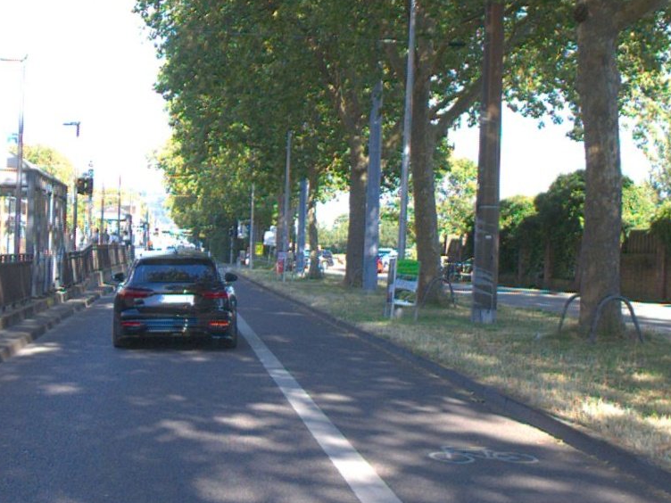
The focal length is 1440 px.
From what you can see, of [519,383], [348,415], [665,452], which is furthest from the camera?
[519,383]

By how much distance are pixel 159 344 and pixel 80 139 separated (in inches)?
860

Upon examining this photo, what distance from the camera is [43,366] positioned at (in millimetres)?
17866

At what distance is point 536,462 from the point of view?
10.4 meters

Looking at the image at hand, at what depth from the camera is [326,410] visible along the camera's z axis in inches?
526

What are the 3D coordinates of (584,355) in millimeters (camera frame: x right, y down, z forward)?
(3321, 1321, 19660)

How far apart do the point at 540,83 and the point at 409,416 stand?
39.5 meters

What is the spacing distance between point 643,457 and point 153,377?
7626 mm

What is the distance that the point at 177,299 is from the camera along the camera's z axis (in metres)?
20.5

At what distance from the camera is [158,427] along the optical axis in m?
12.0

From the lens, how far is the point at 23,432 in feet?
38.3

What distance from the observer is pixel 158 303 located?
20.3m

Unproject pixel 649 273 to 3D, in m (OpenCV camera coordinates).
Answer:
(10.16, 0.69, 48.06)

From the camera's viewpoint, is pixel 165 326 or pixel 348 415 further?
pixel 165 326

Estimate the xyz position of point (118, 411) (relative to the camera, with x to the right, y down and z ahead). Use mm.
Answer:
(-1993, 1404, 13139)

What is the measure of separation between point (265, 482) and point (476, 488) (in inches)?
53.4

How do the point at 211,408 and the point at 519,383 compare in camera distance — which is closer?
the point at 211,408

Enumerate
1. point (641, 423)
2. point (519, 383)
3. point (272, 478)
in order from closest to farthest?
point (272, 478) < point (641, 423) < point (519, 383)

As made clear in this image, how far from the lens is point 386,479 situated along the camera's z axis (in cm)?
957

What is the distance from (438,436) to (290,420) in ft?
4.98

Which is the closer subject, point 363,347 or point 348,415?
point 348,415

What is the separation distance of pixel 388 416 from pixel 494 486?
3.88 m

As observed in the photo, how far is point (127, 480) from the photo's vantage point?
30.6 feet
